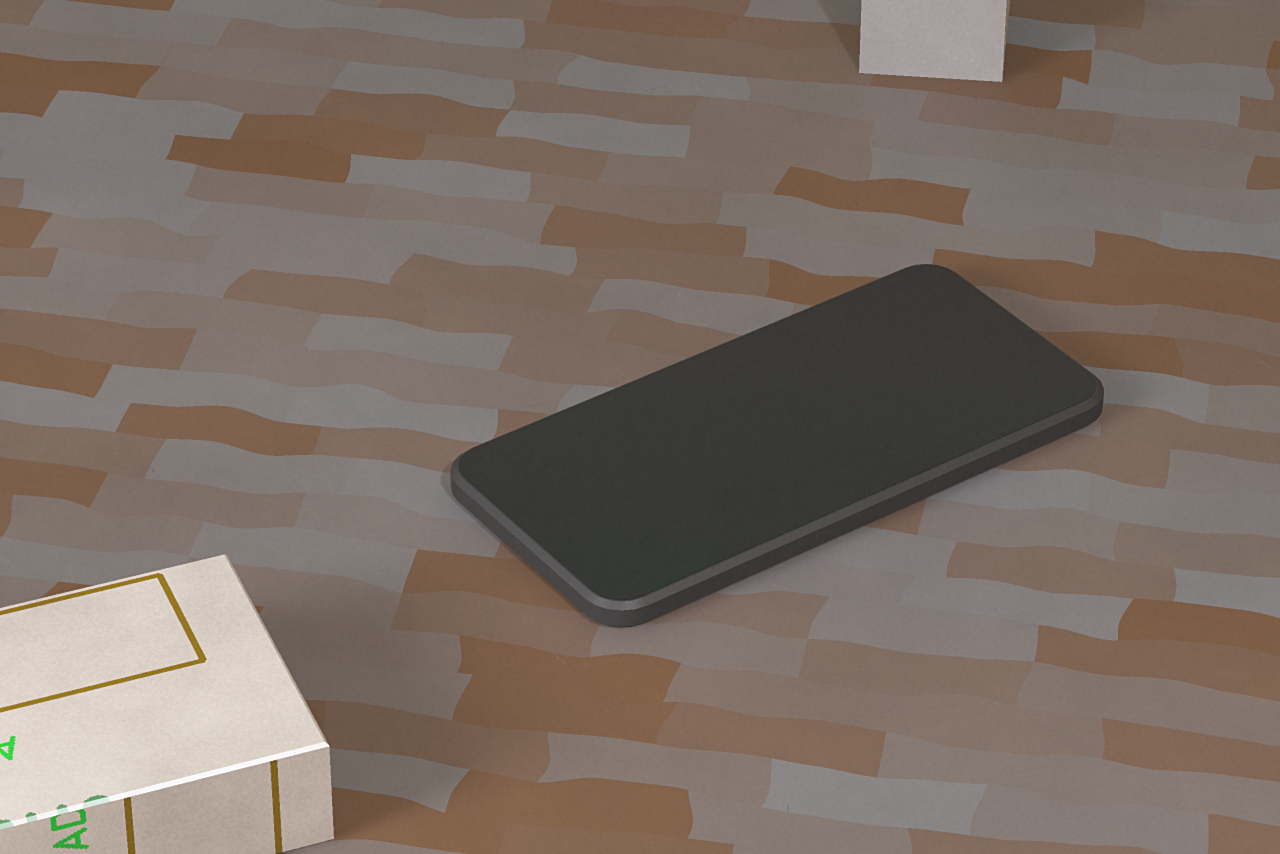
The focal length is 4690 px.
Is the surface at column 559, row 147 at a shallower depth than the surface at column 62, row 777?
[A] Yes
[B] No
B
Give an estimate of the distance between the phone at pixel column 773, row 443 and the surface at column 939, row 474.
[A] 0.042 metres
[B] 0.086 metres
A
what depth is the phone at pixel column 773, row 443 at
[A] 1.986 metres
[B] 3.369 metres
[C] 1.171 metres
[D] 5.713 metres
C
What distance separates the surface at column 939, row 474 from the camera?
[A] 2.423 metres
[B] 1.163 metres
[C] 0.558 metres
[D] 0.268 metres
B
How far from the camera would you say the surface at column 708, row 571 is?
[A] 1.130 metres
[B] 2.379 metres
A
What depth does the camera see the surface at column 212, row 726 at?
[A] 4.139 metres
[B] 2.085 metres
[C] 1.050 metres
C
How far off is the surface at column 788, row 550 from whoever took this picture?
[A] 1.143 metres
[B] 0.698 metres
A
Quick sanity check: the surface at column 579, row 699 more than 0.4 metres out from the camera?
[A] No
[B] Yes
B
